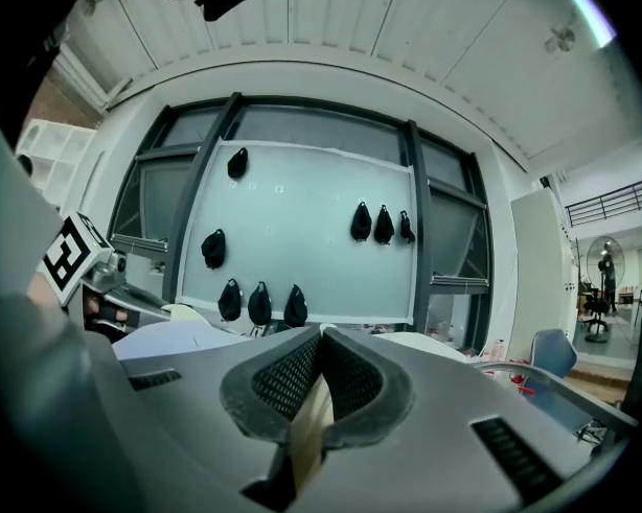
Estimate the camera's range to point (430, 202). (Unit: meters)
The camera is 1.025 m from point (430, 202).
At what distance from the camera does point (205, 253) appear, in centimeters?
Maybe 84.5 cm.
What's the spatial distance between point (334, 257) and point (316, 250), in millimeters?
About 124 mm.
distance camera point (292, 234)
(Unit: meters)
The camera is 1.000 m from point (292, 234).
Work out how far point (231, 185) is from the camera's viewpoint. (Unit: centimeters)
Close to 99.0 cm.
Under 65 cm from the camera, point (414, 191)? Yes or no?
no
